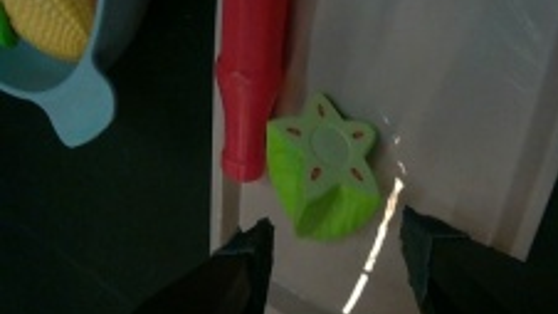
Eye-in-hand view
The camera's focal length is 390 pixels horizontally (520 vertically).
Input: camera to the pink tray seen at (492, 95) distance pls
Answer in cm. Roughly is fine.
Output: Roughly 15 cm from the viewpoint.
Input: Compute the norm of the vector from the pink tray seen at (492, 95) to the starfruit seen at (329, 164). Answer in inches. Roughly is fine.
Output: I get 3 in.
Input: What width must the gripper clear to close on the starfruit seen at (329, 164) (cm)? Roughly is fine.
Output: roughly 4 cm
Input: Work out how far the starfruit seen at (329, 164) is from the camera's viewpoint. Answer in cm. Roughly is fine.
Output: Around 16 cm.
